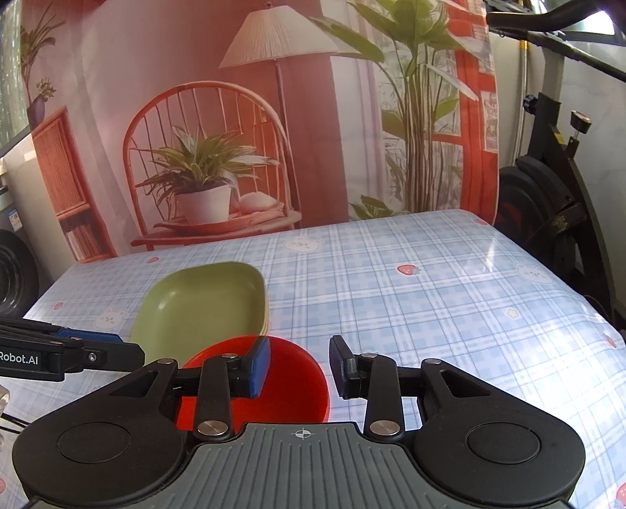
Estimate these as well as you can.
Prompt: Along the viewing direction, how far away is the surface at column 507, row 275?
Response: Approx. 31.8 cm

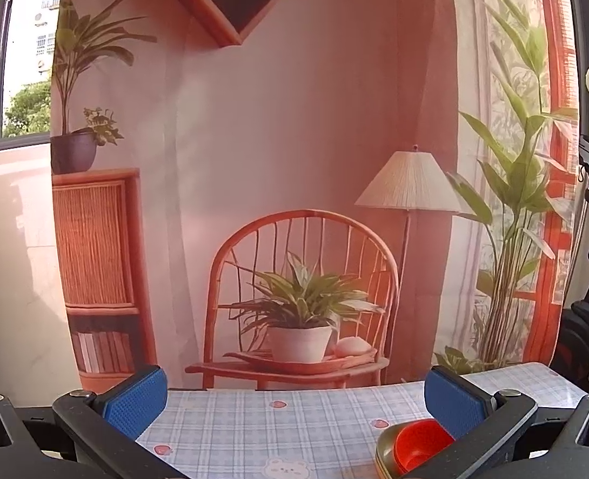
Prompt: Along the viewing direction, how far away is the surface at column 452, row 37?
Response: Approx. 69.8 cm

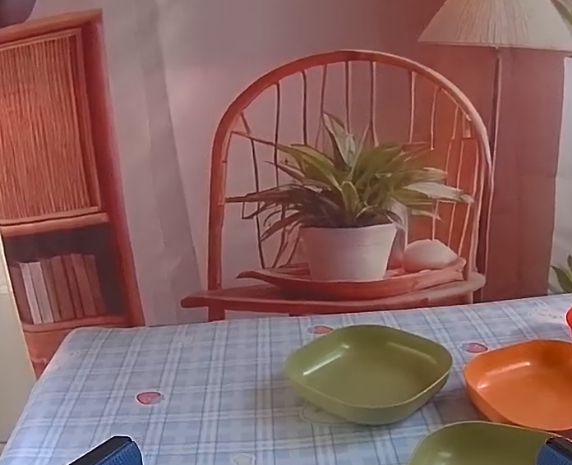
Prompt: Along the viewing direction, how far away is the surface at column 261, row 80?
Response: Approx. 76.4 cm

